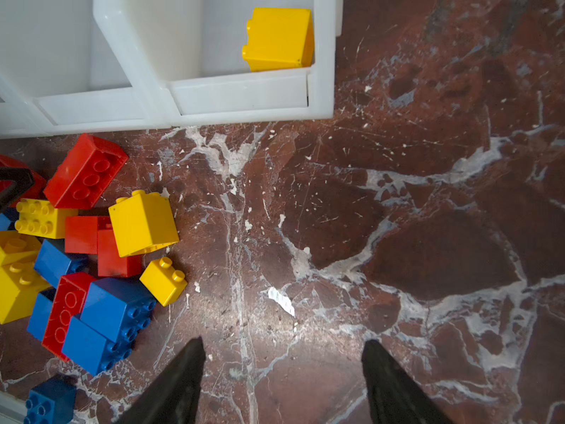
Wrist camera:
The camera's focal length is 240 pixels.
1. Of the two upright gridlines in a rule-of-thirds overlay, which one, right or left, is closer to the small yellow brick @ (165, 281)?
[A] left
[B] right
A
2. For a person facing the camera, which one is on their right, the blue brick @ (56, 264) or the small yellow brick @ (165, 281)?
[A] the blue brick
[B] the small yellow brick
A
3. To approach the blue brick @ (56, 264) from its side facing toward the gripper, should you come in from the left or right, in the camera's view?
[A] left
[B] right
B
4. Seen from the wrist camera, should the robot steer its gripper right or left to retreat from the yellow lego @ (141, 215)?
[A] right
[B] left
A
